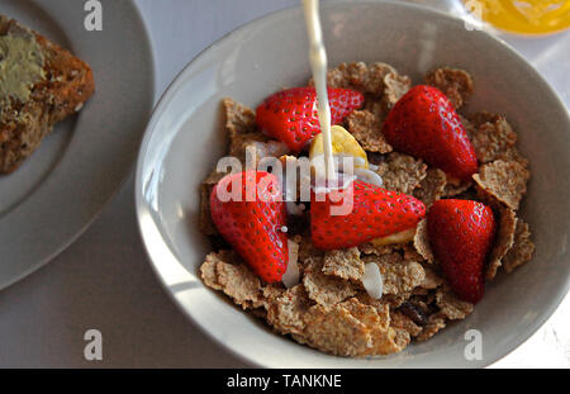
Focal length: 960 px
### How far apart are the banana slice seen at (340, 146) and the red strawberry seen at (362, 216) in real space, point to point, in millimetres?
30 mm

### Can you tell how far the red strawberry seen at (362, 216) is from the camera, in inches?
12.9 in

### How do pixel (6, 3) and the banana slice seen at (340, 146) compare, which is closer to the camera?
The banana slice seen at (340, 146)

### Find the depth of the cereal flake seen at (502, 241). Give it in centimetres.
33.4 cm

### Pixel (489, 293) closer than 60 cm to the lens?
Yes

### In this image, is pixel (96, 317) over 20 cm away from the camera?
Yes

